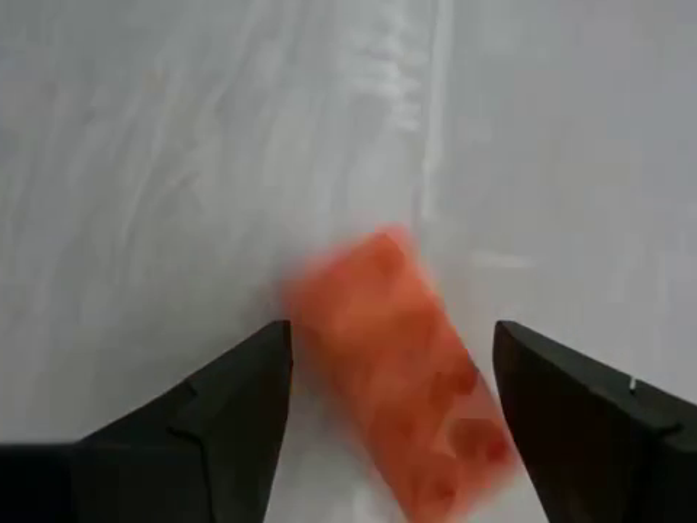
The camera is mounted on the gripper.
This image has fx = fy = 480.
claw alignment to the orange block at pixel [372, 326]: 0.005m left; 0.003m up
